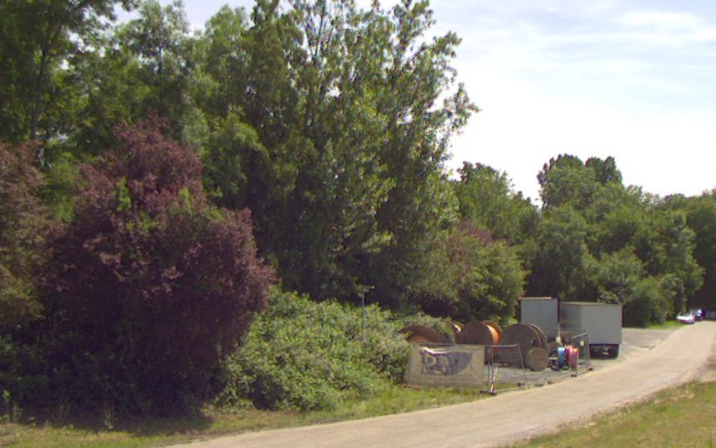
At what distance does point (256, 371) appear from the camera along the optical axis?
100ft

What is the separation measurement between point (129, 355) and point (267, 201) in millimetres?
17141

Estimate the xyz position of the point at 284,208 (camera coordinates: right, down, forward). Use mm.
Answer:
(-4216, -854, 51518)

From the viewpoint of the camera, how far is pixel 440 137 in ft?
166

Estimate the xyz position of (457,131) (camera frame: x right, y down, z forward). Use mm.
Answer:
(5518, -4982, 52431)

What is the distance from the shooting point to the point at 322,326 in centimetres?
3687

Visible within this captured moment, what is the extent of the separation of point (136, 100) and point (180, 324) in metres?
11.0

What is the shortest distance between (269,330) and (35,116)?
1439 cm

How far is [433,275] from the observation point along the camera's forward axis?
5080 centimetres

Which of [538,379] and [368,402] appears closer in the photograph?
[368,402]

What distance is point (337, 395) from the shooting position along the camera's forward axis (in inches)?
1221

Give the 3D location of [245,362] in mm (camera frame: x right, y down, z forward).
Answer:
(-3818, 4530, 30216)

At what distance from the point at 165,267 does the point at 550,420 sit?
13589 millimetres

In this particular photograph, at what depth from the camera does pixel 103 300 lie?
84.6ft

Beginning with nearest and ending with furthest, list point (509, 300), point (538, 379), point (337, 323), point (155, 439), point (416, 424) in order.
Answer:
point (155, 439)
point (416, 424)
point (337, 323)
point (538, 379)
point (509, 300)

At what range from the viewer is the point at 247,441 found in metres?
23.6

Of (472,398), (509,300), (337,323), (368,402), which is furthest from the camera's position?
(509,300)

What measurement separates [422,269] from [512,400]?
15.8 meters

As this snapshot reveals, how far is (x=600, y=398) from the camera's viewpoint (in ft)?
119

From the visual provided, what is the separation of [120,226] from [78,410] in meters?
5.41

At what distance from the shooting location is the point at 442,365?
38.0 meters

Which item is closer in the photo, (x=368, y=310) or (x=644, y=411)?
(x=644, y=411)
